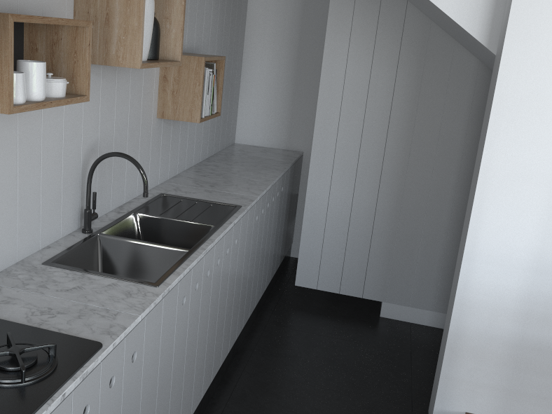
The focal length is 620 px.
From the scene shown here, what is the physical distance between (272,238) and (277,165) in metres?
0.55

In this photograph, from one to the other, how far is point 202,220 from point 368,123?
5.02ft

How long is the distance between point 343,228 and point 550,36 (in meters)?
1.91

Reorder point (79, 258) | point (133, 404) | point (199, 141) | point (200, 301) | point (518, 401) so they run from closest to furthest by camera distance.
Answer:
1. point (133, 404)
2. point (79, 258)
3. point (200, 301)
4. point (518, 401)
5. point (199, 141)

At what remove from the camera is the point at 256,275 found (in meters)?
3.76

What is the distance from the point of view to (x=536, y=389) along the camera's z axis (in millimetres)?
2918

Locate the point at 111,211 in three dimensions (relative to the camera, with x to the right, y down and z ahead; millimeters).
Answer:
(-783, 21, 2883)

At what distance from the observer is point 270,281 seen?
4302 millimetres

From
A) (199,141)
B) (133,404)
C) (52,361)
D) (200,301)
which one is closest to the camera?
(52,361)

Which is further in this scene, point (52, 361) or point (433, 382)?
point (433, 382)

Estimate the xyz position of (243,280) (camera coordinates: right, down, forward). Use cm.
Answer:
(-18, 40, 338)

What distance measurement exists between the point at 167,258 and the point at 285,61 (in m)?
2.75

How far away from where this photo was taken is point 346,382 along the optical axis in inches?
133

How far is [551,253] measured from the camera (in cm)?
276

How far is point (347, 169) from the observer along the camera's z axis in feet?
13.3

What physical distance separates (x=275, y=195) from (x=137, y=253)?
160cm

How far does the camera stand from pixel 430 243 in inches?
161

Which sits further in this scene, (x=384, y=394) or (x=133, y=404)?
(x=384, y=394)

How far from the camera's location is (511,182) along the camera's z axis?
2.72 meters

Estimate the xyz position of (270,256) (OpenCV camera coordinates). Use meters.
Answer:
(-0.04, 0.33, 4.14)

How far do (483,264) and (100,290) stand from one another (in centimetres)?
169

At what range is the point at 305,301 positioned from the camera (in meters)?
4.36

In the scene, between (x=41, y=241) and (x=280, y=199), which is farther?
(x=280, y=199)
